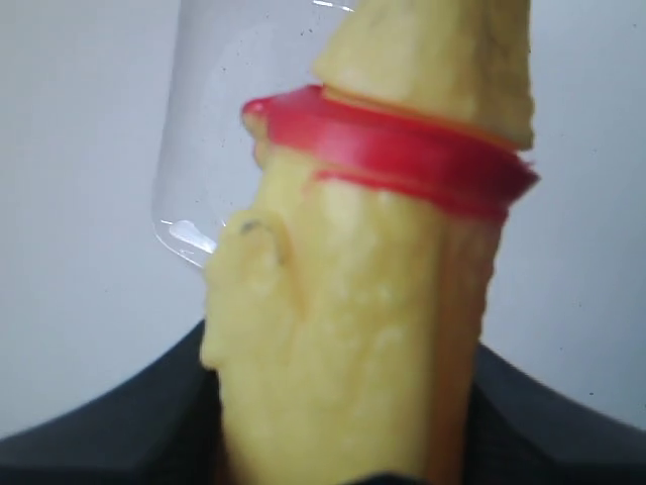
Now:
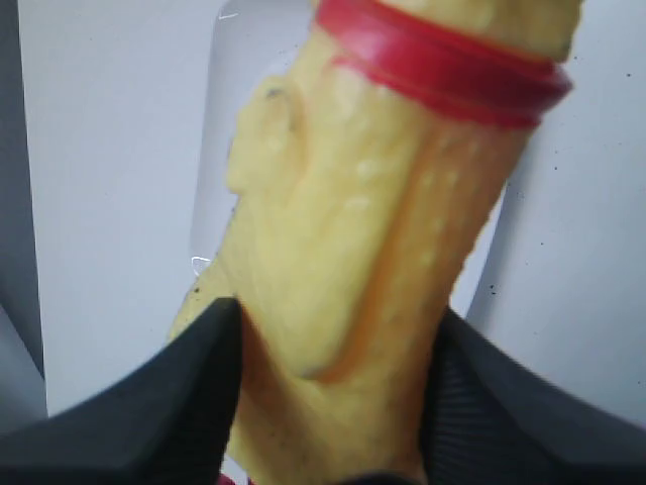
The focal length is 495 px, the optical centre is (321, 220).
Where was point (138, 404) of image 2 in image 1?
on the gripper
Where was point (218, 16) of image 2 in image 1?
out of view
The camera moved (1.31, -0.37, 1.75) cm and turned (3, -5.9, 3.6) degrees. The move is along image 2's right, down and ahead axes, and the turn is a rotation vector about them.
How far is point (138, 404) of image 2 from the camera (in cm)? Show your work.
Same point in image 1: it moves with the camera, so can't triangulate
Estimated depth ≈ 7.0 cm
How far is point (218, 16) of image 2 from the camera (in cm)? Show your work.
Same point in image 1: out of view, so can't triangulate
Estimated depth ≈ 38.1 cm
